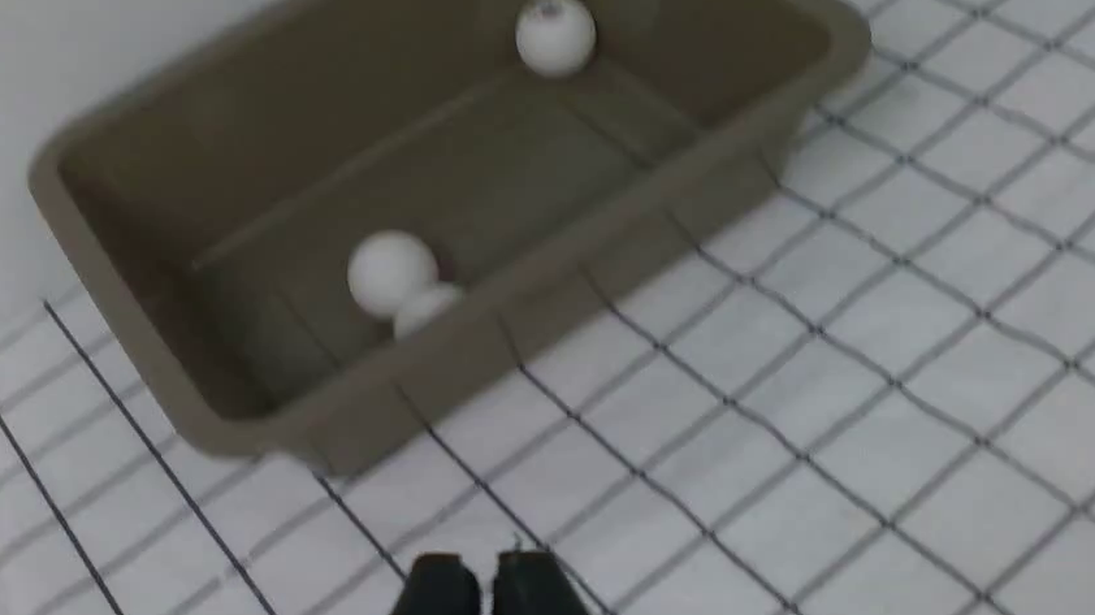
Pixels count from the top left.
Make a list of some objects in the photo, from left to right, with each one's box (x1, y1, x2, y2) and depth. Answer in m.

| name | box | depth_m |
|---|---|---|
| white ball | [347, 230, 438, 320] | 0.526 |
| white ball | [394, 283, 463, 339] | 0.512 |

